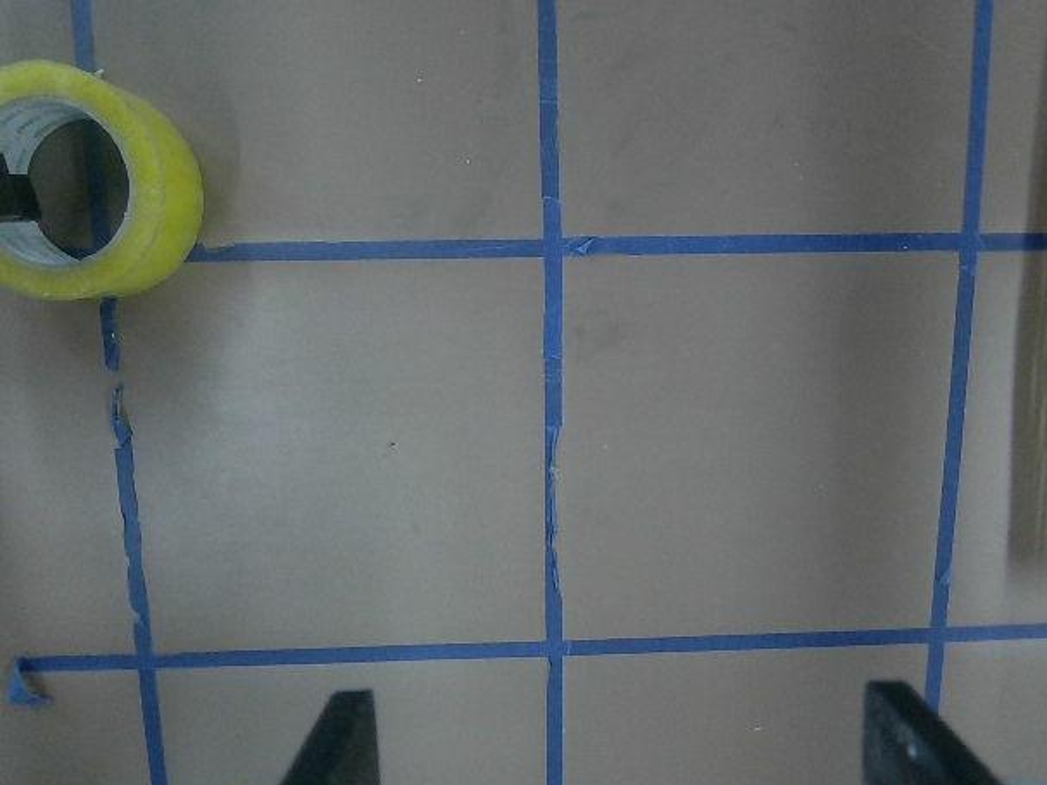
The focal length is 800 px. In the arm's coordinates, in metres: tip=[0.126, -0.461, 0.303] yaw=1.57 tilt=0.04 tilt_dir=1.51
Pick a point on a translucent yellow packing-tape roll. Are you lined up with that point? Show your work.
Translucent yellow packing-tape roll: at (47, 95)
Spot straight below the gripper: (555, 453)
Error right in the picture ≈ -0.238 m
Error up in the picture ≈ 0.188 m
Picture right, in the arm's axes = (cos(yaw), sin(yaw)) = (cos(1.57), sin(1.57)) = (0.001, 1.000)
Picture up, in the arm's axes = (-sin(yaw), cos(yaw)) = (-1.000, 0.001)
Move = error right · picture right + error up · picture up = -0.238 · (0.001, 1.000) + 0.188 · (-1.000, 0.001) = (-0.188, -0.238) m
Goal = tip + move = (0.126, -0.461) + (-0.188, -0.238) = (-0.062, -0.699) m
Length of the move = √((-0.188)² + (-0.238)²) = 0.303 m
Lined up (within 0.02 m)? 0.303 ≥ 0.02, so no
